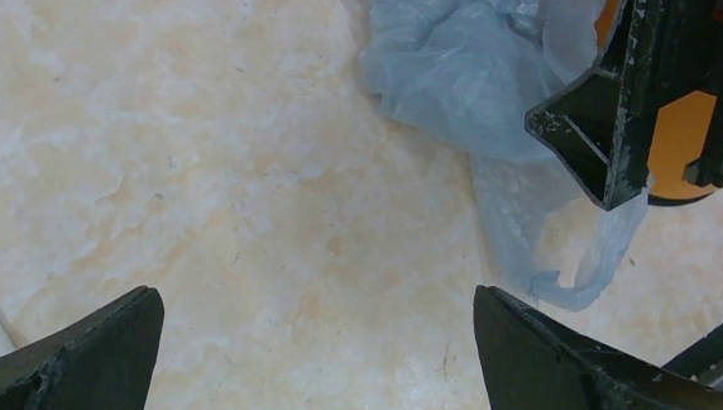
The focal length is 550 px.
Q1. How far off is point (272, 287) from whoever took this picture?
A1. About 380 mm.

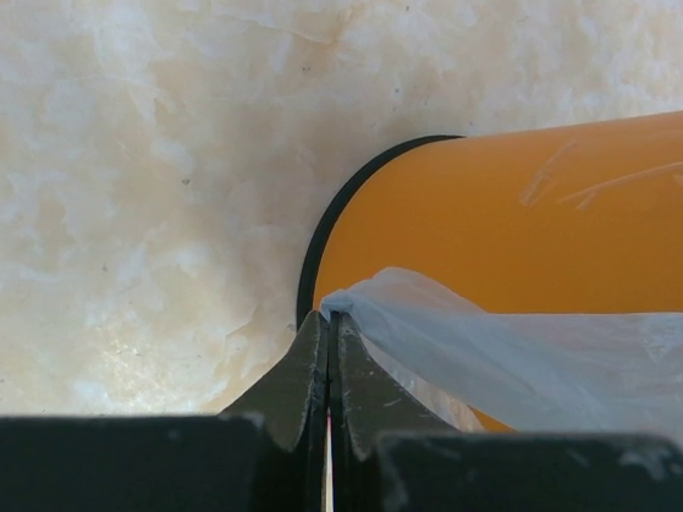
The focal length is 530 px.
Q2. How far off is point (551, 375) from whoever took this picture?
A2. About 153 mm.

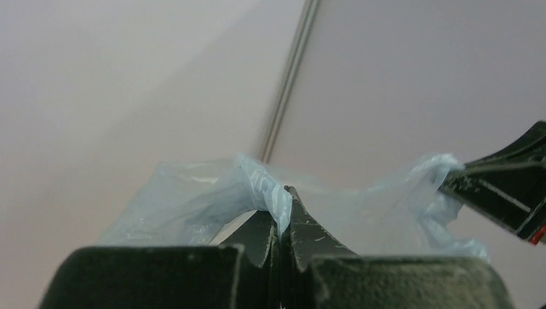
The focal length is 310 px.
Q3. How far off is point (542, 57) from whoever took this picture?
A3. About 629 mm.

